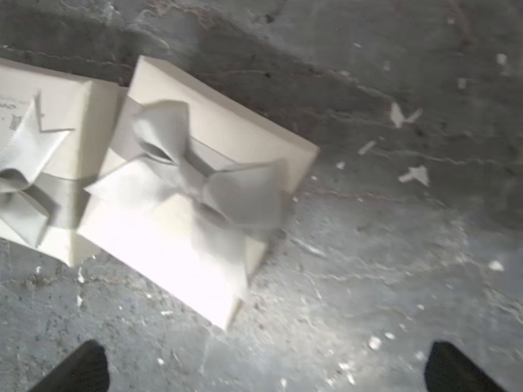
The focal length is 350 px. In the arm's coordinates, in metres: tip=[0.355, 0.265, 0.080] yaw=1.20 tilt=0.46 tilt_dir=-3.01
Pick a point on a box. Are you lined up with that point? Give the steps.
Box: pixel (150, 236)
Spot straight below the gripper: (318, 269)
Offset right in the image ≈ -0.059 m
Offset up in the image ≈ 0.020 m
Image right, in the arm's axes = (cos(yaw), sin(yaw)) = (cos(1.20), sin(1.20)) = (0.362, 0.932)
Image up, in the arm's axes = (-sin(yaw), cos(yaw)) = (-0.932, 0.362)
Move = offset right × image right + offset up × image up = -0.059 × (0.362, 0.932) + 0.020 × (-0.932, 0.362) = (-0.040, -0.048) m
Goal = tip + move = (0.355, 0.265) + (-0.040, -0.048) = (0.315, 0.217) m
Length of the move = √((-0.040)² + (-0.048)²) = 0.062 m
Lined up (within 0.02 m)? 0.062 ≥ 0.02, so no
